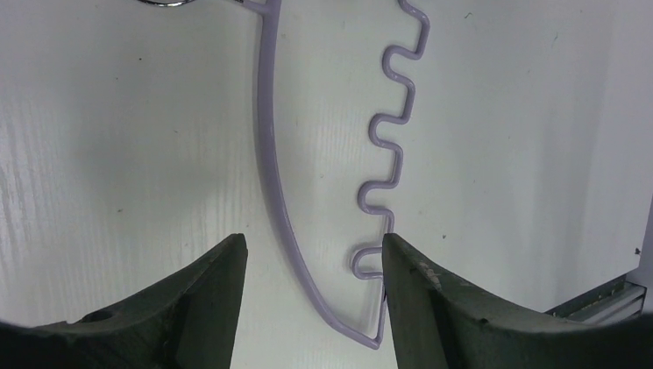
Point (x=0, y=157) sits 15.3 centimeters from the camera.
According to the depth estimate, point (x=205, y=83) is 19.6 centimeters from the camera.
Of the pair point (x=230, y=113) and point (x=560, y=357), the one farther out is point (x=230, y=113).
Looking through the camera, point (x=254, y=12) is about 20.5 centimeters away.
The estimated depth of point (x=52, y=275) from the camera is 16.9 centimeters.
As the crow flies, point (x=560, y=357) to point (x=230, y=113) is 18.9 centimeters.
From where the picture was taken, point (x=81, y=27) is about 16.3 centimeters away.
